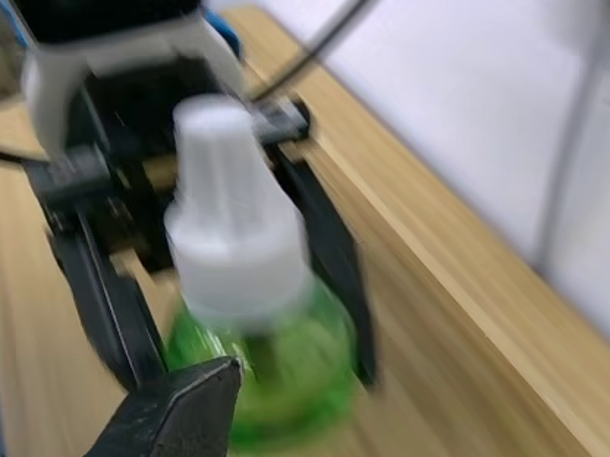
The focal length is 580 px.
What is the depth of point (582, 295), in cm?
33.7
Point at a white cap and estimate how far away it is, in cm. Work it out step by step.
Pixel: (236, 236)
Edge pixels: (166, 229), (288, 199)
Apparent size = sqrt((288 - 166)^2 + (229 - 199)^2) = 126 px
Actual size ≈ 2.6 cm
Distance = focal length * actual size / apparent size = 580 * 2.6 / 126 = 12.0 cm
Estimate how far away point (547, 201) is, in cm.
34.3
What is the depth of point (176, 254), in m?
0.115
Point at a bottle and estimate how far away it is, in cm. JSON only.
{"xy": [255, 306], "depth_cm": 12.0}
